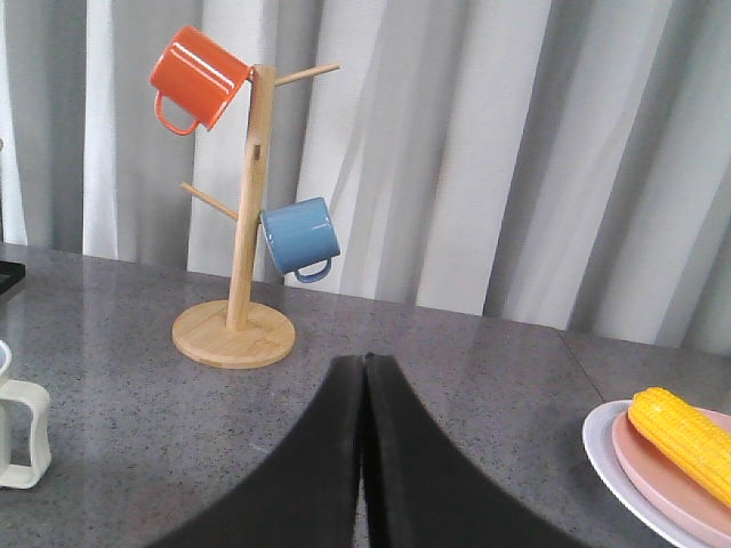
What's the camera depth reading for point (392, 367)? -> Estimated at 10.5 cm.
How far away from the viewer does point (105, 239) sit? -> 73.3 cm, roughly.
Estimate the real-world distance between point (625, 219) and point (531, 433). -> Roughly 34.9 cm.
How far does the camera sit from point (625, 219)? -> About 74.9 cm from the camera.
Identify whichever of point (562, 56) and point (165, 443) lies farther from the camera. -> Point (562, 56) is further.
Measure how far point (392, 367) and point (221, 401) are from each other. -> ~44.5 cm
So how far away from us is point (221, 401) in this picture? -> Maybe 51.4 cm.
